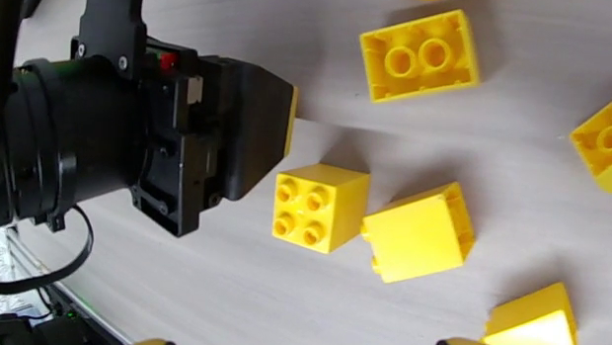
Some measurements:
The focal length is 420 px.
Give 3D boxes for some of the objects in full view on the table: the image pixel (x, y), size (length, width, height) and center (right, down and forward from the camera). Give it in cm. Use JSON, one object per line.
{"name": "yellow toy building block", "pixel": [430, 232], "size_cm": [4.2, 3.4, 3.2], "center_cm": [5.3, 2.6, 18.3]}

